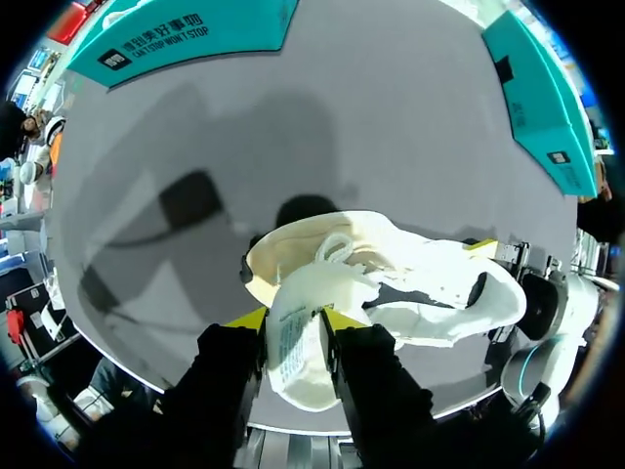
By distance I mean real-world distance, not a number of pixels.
What's the spatial distance between the point at (160, 357) and the point at (385, 270)?
Answer:
390 mm
What's the spatial distance between the point at (450, 159) and the point at (235, 133)?
Answer:
260 mm
What's the spatial distance between the point at (203, 233) and the point at (161, 175)?
Answer:
99 mm
is the point at (160, 357) further away than 600 mm from cam
True or false?
Answer:
False
What is the distance between the camera and the point at (203, 233)?
Answer:
219 mm
does the point at (233, 260) sit further than 140 mm away from the lens
True or false?
Answer:
True
So how far away from us is the point at (450, 159) in this picture?
Answer:
200 mm
What distance separates the point at (235, 133) from the camera?
Answer:
202 mm
